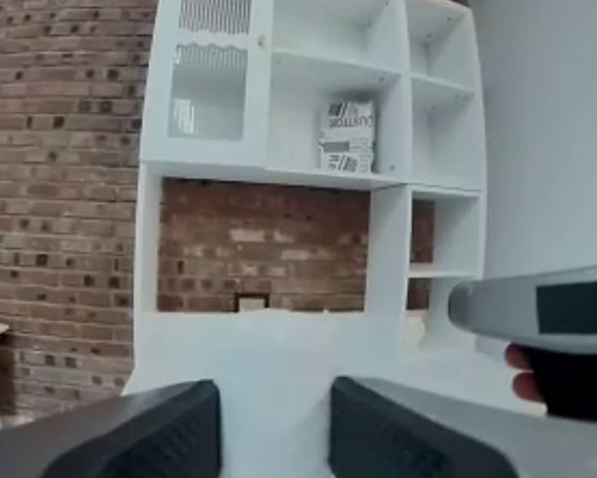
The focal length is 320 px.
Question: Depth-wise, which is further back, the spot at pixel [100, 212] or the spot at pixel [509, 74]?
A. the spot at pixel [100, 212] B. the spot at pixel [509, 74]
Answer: B. the spot at pixel [509, 74]

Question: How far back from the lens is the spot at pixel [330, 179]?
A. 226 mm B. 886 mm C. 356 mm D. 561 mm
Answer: B. 886 mm

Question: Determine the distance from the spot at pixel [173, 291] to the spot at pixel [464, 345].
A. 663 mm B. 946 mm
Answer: B. 946 mm

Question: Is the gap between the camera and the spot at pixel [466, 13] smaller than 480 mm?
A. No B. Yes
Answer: A. No

